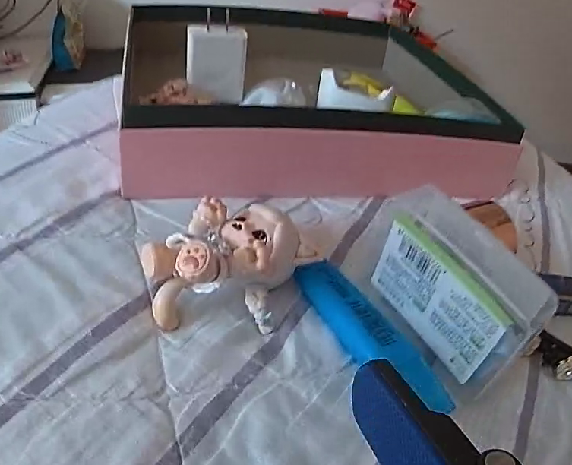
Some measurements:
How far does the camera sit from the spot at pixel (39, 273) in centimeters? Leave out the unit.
19.8

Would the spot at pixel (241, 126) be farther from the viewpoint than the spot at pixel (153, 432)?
Yes

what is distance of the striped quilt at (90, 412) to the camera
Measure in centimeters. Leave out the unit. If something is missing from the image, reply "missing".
15.4

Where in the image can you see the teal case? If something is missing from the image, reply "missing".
missing

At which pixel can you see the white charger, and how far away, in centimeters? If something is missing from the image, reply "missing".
(216, 63), 29.5cm

